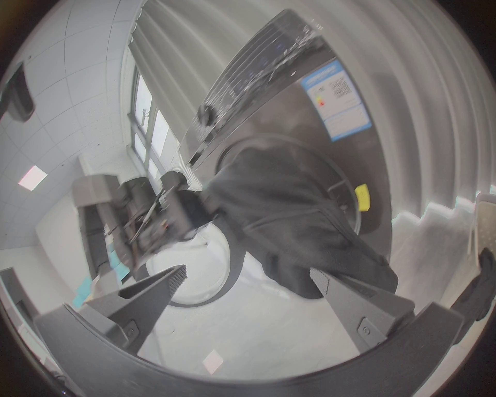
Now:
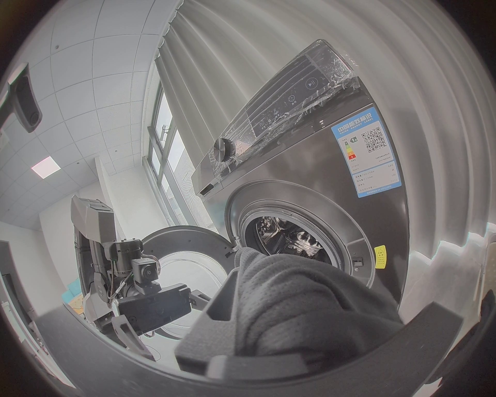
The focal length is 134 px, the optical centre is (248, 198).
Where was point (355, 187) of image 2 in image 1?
[328, 132]
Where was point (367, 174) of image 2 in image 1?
[338, 119]
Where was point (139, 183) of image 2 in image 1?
[127, 173]
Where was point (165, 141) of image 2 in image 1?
[147, 125]
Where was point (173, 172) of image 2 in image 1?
[160, 156]
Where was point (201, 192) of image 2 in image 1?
[190, 162]
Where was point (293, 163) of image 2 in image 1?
[270, 117]
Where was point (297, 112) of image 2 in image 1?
[269, 70]
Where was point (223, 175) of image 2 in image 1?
[208, 141]
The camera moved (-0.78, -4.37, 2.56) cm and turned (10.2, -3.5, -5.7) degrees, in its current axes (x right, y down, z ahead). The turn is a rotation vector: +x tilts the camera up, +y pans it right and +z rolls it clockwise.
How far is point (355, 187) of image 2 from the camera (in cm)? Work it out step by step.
Match in image 1: (328, 132)
Lens distortion: too large to triangulate
Depth ≈ 16.2 cm
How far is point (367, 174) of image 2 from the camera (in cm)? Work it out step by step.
Match in image 1: (338, 119)
Lens distortion: too large to triangulate
Depth ≈ 14.4 cm
